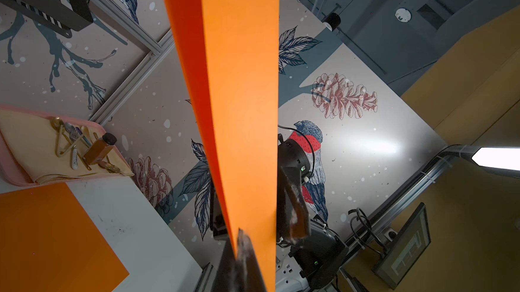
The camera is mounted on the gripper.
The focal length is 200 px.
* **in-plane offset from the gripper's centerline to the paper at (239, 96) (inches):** right 0.0 / up 2.5
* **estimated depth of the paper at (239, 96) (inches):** 3.0
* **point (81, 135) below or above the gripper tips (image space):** above
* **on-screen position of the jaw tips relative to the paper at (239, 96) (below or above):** below
